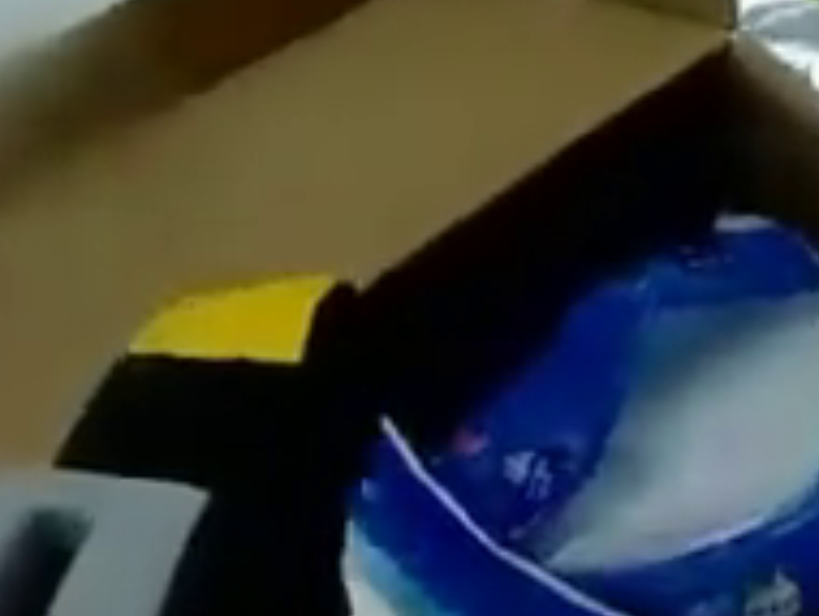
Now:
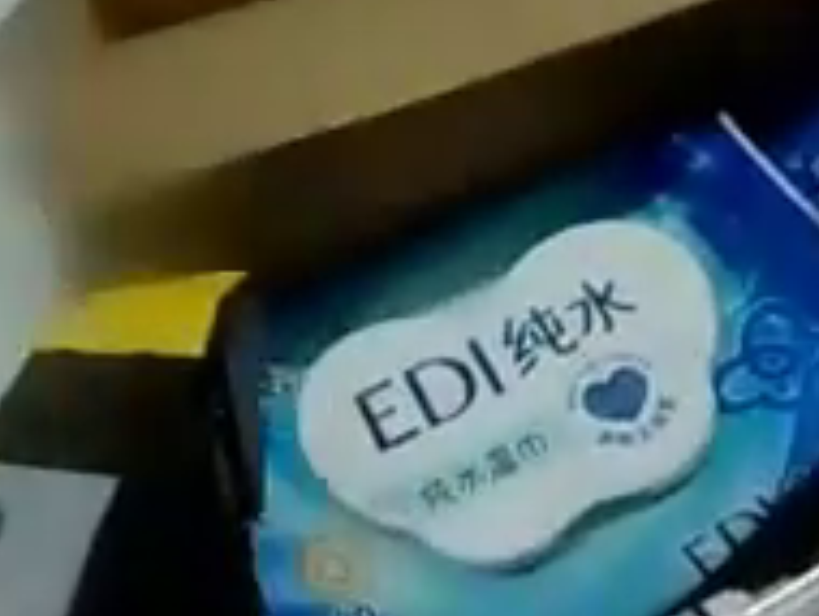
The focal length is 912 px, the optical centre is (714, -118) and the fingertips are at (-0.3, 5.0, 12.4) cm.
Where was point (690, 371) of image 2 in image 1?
out of view
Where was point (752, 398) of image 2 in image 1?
out of view
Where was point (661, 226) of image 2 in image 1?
[341, 556]
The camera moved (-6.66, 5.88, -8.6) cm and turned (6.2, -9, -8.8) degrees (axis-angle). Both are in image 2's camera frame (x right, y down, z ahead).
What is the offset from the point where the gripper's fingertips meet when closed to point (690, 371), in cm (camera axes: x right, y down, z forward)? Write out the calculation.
Same point in image 1: out of view, so can't triangulate
Depth ≈ 19.4 cm
Right of the camera ≈ -0.6 cm
Down from the camera ≈ 11.6 cm
Offset = (right, down, depth) − fingertips = (-0.6, 11.6, 19.4) − (-0.3, 5.0, 12.4) = (-0.3, 6.6, 7.0) cm
Between the fingers? no
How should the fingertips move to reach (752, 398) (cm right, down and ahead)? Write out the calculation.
Same point in image 1: out of view, so can't triangulate
Depth ≈ 18.9 cm
Right of the camera ≈ 0.9 cm
Down from the camera ≈ 12.1 cm
Offset = (right, down, depth) − fingertips = (0.9, 12.1, 18.9) − (-0.3, 5.0, 12.4) = (1.2, 7.1, 6.5) cm
Between the fingers? no
